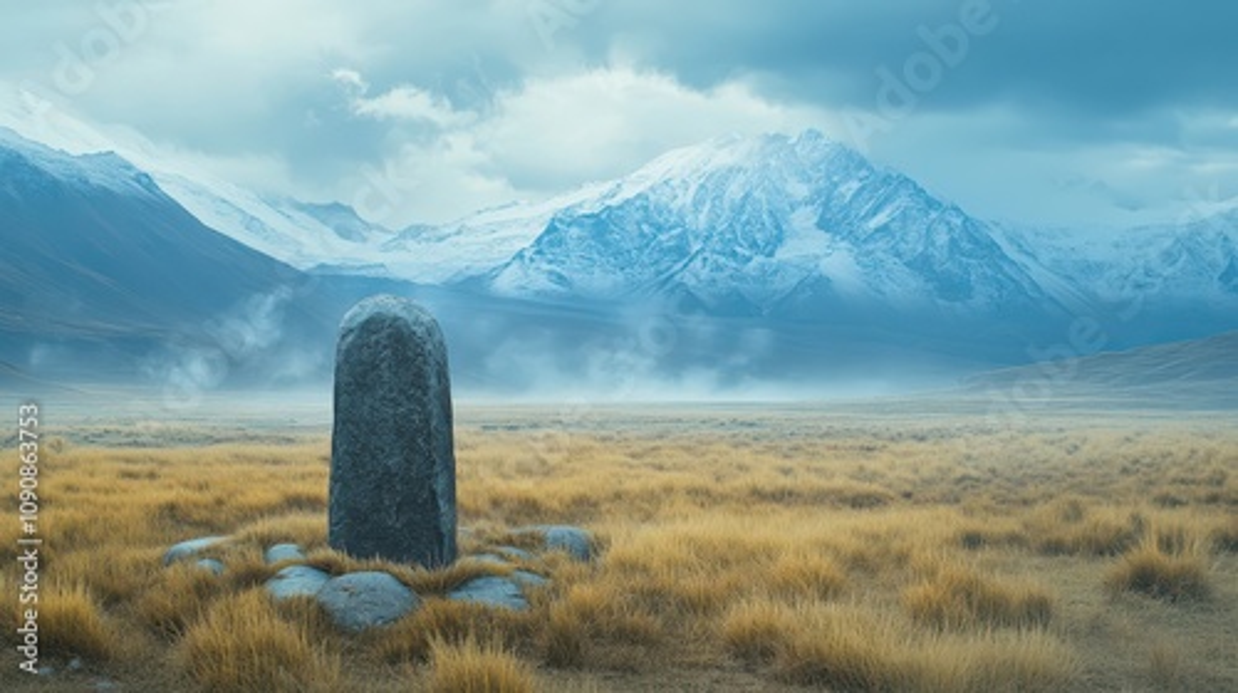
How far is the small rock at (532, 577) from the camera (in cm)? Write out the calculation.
Endpoints: (512, 575), (547, 583)
True size: about 34.6 cm
Apparent size = sqrt((547 - 512)^2 + (583 - 575)^2) = 36 px
Focal length: about 990 px
Depth = focal length * true size / apparent size = 990 * 34.6 / 36 = 951.5 cm
